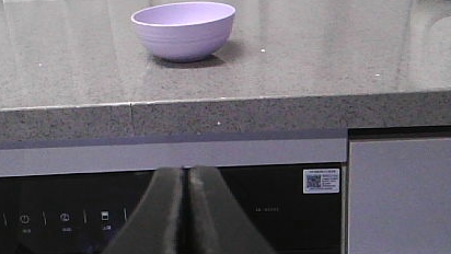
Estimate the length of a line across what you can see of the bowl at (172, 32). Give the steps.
True size ≈ 11.3 cm
Edge pixels: (138, 35), (231, 28)
Size in the image = sqrt((231 - 138)^2 + (35 - 28)^2) = 93 px
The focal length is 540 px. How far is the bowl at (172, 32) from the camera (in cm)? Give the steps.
Depth = focal length * true size / size in the image = 540 * 11.3 / 93 = 65.6 cm
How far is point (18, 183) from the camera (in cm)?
61.8
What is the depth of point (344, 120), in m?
0.552
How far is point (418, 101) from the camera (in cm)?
54.0
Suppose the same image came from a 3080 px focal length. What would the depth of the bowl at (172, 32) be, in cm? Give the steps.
Depth = focal length * true size / size in the image = 3080 * 11.3 / 93 = 374.2 cm
